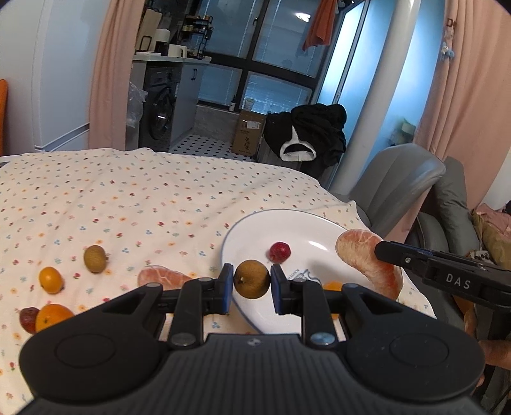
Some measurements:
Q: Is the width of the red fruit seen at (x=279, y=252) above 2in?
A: No
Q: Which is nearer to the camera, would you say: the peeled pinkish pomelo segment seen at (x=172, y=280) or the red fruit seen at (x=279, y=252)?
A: peeled pinkish pomelo segment
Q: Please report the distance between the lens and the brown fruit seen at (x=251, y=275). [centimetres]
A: 13.8
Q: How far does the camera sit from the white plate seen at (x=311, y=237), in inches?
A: 12.2
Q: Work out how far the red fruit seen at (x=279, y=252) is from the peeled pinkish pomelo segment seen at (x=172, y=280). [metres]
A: 0.121
